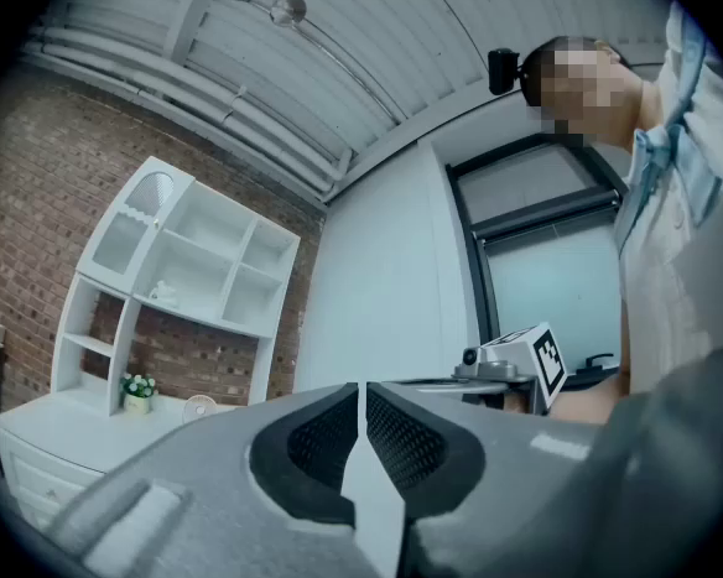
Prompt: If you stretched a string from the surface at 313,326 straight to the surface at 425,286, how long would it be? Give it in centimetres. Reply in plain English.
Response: In the real scene, the surface at 313,326 and the surface at 425,286 are separated by 84.2 centimeters, point to point.

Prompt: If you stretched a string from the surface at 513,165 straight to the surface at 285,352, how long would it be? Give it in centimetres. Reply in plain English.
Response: In the real scene, the surface at 513,165 and the surface at 285,352 are separated by 211.0 centimeters, point to point.

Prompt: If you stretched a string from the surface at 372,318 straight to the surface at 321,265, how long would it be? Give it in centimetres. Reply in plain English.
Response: In the real scene, the surface at 372,318 and the surface at 321,265 are separated by 77.2 centimeters, point to point.

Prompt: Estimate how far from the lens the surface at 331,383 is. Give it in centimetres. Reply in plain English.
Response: The surface at 331,383 has a depth from the camera of 98.5 centimeters.

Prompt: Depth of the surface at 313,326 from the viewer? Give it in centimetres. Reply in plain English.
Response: The depth of the surface at 313,326 is 129.6 centimeters.

